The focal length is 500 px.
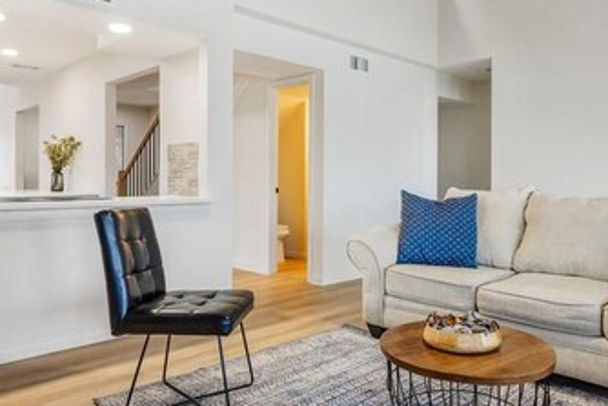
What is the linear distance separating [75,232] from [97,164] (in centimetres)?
244

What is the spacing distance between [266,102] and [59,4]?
2585 millimetres

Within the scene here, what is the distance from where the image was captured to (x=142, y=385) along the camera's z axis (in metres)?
2.65

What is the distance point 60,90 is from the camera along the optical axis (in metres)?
6.09

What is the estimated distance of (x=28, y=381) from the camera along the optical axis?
8.98 ft

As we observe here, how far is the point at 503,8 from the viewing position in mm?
5431

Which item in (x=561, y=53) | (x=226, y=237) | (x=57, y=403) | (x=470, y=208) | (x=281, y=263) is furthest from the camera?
(x=281, y=263)

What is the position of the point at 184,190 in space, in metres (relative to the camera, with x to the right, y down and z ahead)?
(-0.94, -0.11, 4.04)

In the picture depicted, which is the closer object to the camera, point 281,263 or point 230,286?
point 230,286

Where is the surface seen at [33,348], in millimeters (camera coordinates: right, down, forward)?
(-1587, 850, 3095)

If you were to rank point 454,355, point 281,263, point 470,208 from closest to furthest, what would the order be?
point 454,355 → point 470,208 → point 281,263

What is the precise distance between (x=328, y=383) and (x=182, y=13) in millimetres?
2608

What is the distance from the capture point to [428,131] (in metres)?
6.10

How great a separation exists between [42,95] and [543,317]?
6362 millimetres

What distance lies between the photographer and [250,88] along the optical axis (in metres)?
5.47

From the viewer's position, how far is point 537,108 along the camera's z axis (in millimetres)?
5254

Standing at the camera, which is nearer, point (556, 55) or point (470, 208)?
point (470, 208)

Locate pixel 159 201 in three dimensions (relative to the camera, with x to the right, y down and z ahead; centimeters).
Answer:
(-99, -2, 352)

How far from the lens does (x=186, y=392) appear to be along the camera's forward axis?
100 inches

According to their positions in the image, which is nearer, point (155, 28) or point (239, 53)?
point (155, 28)

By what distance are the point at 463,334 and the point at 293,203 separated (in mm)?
4771

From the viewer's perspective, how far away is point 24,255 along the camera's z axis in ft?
9.99

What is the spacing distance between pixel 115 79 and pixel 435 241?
363cm
